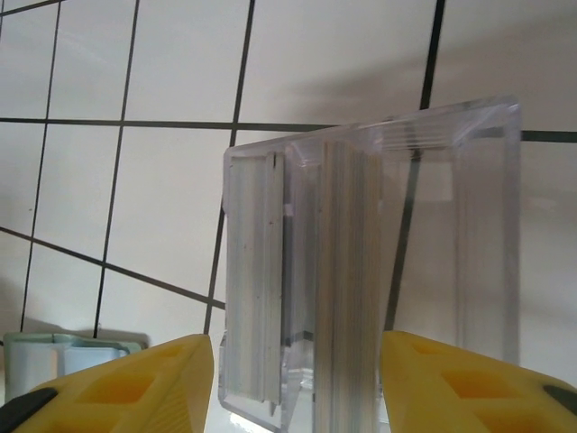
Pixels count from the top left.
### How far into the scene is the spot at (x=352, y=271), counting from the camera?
about 3.9in

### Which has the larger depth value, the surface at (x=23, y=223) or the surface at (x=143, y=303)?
the surface at (x=23, y=223)

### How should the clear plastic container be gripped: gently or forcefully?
Gently

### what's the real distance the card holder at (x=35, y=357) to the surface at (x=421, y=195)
about 11.9in

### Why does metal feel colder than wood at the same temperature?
Metal conducts heat away from your skin faster than wood does.

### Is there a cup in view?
No

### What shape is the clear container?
Rectangular, like a box

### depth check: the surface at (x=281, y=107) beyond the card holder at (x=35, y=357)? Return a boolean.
false

